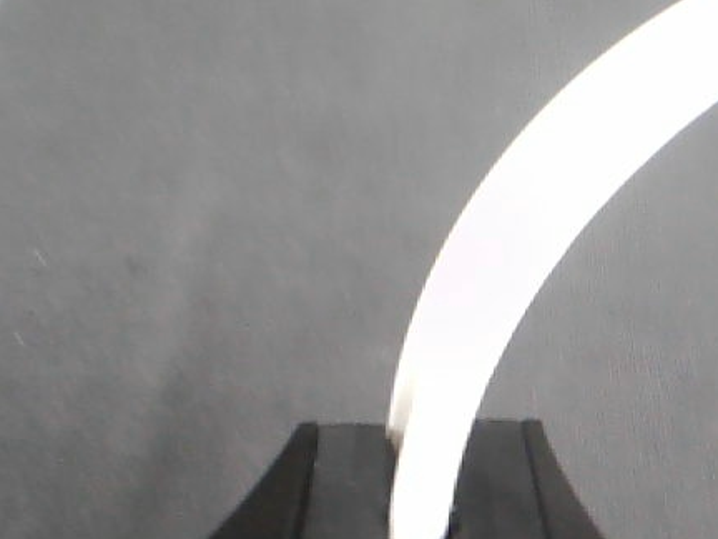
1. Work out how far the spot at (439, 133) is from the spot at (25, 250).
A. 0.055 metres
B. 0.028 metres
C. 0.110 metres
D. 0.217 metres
D
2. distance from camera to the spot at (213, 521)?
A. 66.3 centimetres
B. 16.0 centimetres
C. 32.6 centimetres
C
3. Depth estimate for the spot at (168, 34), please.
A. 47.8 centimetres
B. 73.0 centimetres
A
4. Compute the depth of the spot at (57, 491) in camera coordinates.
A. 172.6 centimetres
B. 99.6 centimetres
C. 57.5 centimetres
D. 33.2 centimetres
D
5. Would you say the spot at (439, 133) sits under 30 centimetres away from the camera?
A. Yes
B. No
B
